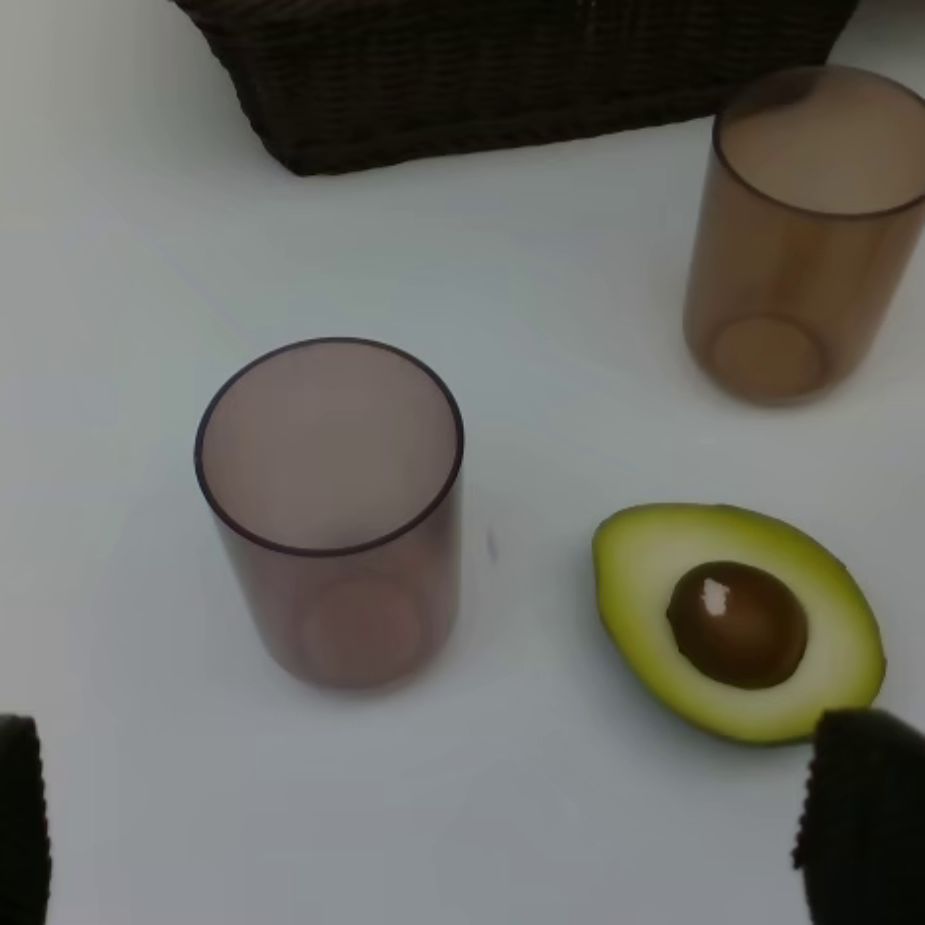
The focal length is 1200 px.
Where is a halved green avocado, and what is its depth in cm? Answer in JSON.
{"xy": [736, 618], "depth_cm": 34.1}
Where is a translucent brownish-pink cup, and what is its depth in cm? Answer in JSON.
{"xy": [332, 513], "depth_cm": 39.7}
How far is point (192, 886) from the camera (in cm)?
35.2
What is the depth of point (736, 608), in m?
0.34
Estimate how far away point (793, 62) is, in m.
0.50
